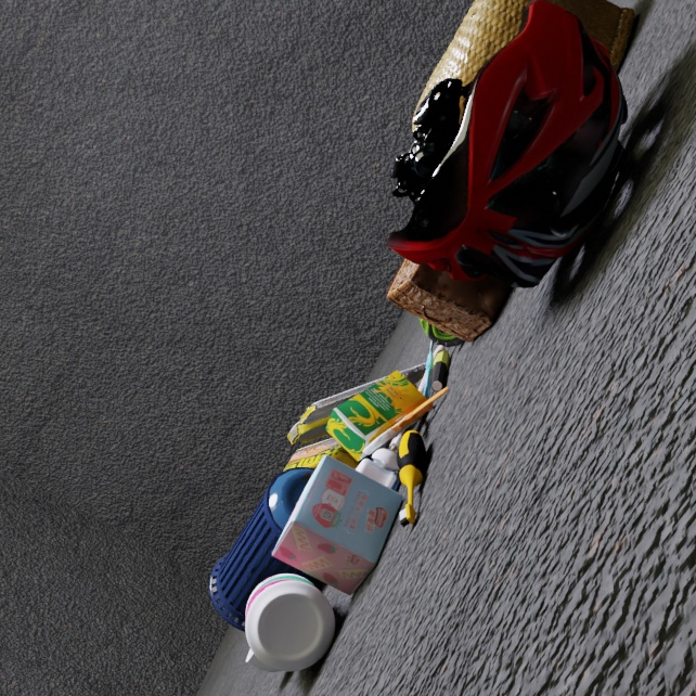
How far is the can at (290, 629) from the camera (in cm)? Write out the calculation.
Edge pixels: (290, 573), (290, 672)
Real size across the line of sight: about 10.4 cm
Size in the image = 672 - 573 = 99 px
Focal length: about 990 px
Depth = focal length * real size / size in the image = 990 * 10.4 / 99 = 104.0 cm
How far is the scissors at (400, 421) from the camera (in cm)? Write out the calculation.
Edge pixels: (361, 450), (449, 388)
Real size across the line of sight: about 12.5 cm
Size in the image = sqrt((449 - 361)^2 + (450 - 388)^2) = 108 px
Depth = focal length * real size / size in the image = 990 * 12.5 / 108 = 114.6 cm
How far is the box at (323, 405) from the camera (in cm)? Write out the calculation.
Edge pixels: (287, 438), (422, 362)
Real size across the line of sight: about 21.8 cm
Size in the image = sqrt((422 - 287)^2 + (438 - 362)^2) = 155 px
Depth = focal length * real size / size in the image = 990 * 21.8 / 155 = 139.2 cm
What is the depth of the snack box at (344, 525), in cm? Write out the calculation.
Edge pixels: (364, 475), (311, 577)
Real size across the line of sight: about 11.8 cm
Size in the image = sqrt((364 - 311)^2 + (577 - 475)^2) = 115 px
Depth = focal length * real size / size in the image = 990 * 11.8 / 115 = 101.6 cm
